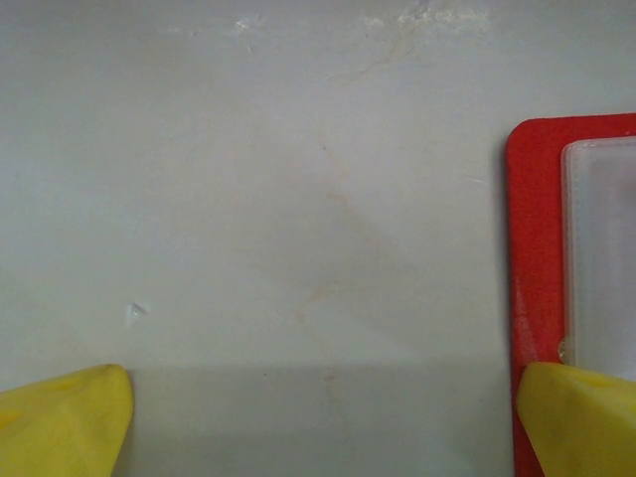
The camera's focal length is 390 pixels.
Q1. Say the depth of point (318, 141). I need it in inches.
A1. about 3.7 in

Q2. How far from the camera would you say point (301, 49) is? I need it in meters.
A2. about 0.093 m

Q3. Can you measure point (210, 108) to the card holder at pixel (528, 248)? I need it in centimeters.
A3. about 8.1 cm

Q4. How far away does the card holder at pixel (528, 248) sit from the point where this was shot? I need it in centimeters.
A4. about 8.9 cm

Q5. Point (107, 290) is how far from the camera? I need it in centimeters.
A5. about 9.4 cm

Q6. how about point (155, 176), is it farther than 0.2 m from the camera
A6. no

